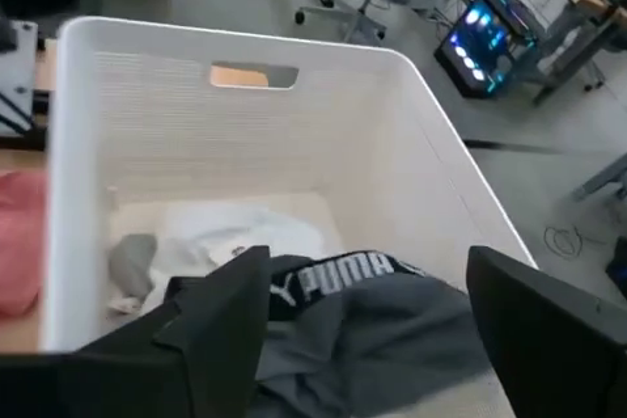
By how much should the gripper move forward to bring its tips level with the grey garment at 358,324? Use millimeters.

Measured along the approach axis, the fingertips are short of the grey garment at 358,324 by 157 millimeters.

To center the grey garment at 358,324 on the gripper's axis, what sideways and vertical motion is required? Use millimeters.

In the gripper's own frame, pointing the fingers straight at the grey garment at 358,324 calls for a shift of 10 millimeters to the right and 136 millimeters down.

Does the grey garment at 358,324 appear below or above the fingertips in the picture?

The grey garment at 358,324 appears below the fingertips in the picture.

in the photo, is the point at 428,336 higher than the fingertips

No.

